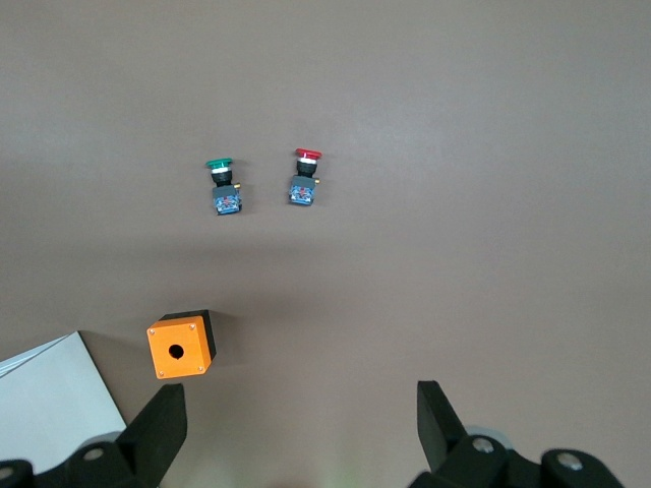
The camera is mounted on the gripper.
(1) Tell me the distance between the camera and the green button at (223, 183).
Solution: It's roughly 574 millimeters from the lens.
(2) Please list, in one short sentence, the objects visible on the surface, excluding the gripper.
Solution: There are a green push button, a red push button, an orange and black box with a hole, and what appears to be white paper or card.
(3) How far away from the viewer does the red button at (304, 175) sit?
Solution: Roughly 573 millimeters from the viewpoint.
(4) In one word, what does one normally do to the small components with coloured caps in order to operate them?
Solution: Press
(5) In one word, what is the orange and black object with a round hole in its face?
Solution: Box
